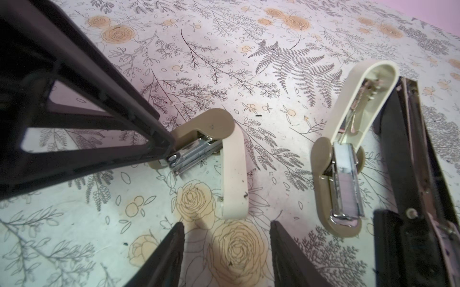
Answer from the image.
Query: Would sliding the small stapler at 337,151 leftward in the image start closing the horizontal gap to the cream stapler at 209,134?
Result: Yes.
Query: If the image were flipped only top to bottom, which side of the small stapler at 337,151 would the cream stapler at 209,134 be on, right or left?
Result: Left.
